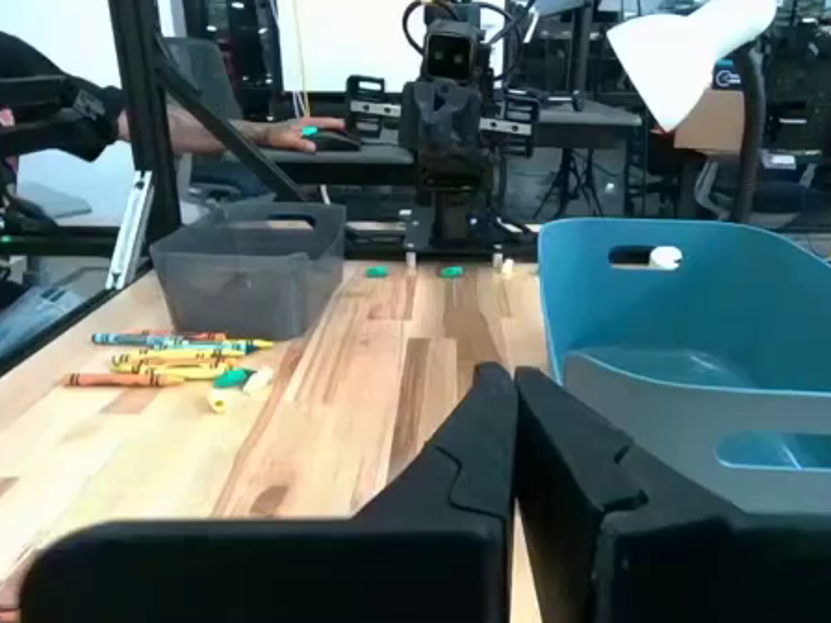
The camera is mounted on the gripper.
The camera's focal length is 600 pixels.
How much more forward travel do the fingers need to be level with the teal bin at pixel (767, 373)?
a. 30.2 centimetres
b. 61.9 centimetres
a.
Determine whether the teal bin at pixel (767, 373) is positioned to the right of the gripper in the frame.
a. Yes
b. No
a.
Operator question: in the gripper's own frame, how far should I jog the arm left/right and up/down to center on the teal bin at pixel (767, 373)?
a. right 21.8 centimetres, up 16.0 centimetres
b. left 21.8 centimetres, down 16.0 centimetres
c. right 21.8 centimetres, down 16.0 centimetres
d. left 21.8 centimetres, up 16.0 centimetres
c.
